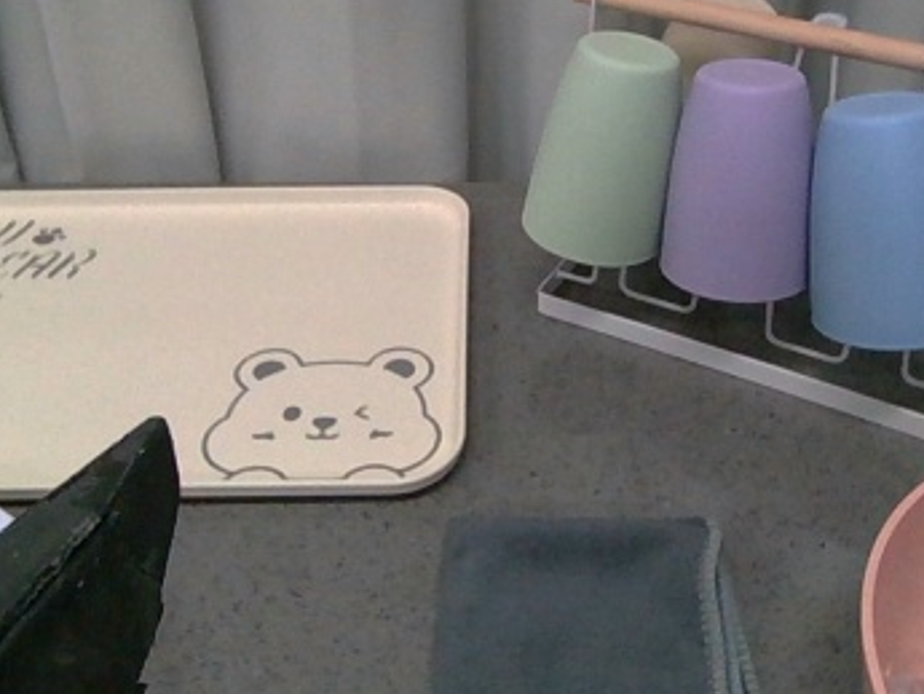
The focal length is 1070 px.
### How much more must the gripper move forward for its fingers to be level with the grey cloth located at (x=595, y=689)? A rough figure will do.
183mm

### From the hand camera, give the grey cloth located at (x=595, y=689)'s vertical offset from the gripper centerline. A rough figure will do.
292mm down

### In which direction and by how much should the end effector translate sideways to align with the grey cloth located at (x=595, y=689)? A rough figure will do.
24mm to the right

